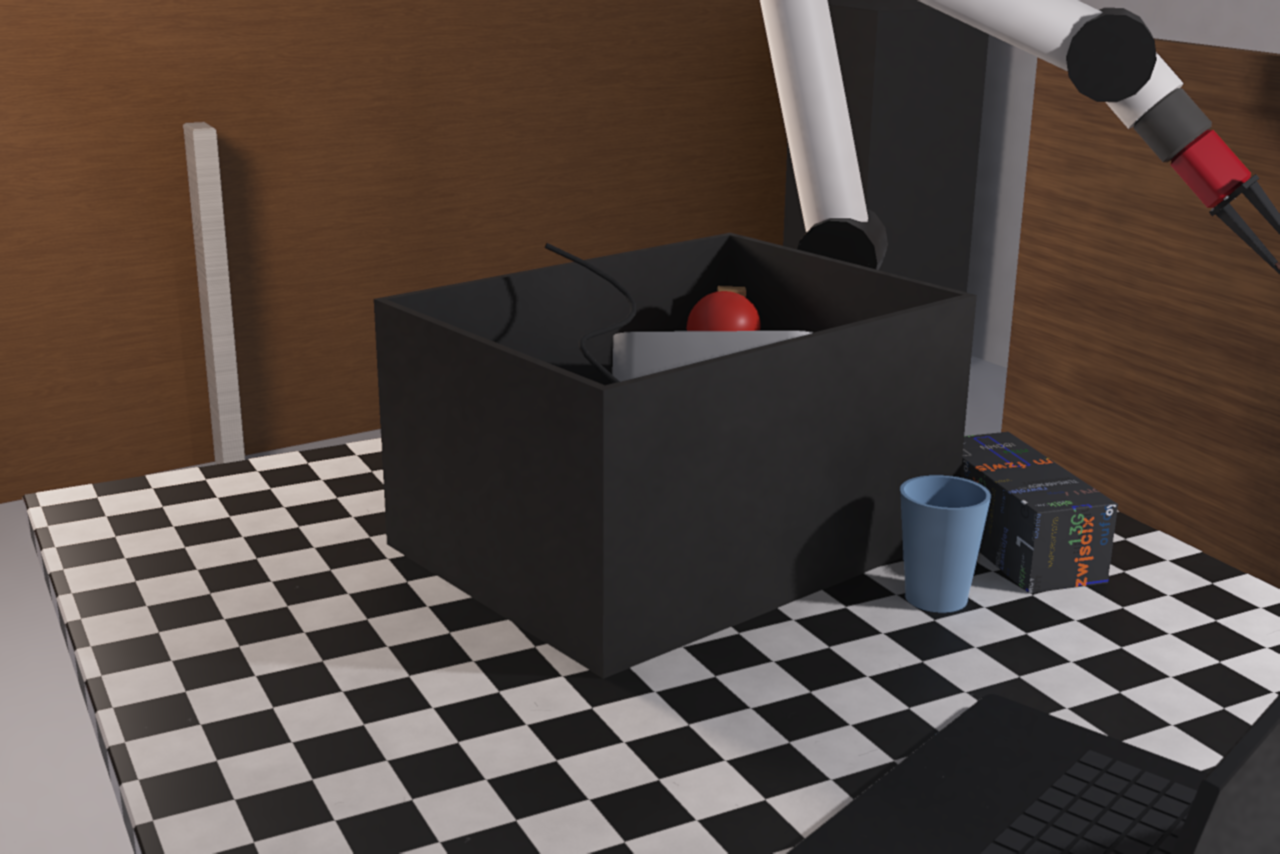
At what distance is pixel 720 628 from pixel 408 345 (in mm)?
334

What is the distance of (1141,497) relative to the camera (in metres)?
1.759

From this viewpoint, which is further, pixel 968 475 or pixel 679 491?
pixel 968 475

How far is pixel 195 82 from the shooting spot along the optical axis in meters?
3.459

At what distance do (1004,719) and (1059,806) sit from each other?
0.339 ft

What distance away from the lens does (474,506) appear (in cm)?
117.2

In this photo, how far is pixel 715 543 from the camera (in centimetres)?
112.4

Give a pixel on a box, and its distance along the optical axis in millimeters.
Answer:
(1039, 516), 1197 millimeters

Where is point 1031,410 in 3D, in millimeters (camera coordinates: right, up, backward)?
(499, 21, -1908)

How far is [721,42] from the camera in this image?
13.888 feet

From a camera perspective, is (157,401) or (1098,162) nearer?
(1098,162)

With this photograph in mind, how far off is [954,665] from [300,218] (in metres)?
2.884

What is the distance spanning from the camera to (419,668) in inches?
43.16

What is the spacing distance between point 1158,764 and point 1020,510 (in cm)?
29.8

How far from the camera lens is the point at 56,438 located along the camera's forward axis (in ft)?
11.552

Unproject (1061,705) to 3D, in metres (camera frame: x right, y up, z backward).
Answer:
(0.297, -0.196, -1.055)

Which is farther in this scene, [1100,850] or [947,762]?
[947,762]

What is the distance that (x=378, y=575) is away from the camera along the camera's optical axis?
4.075 feet
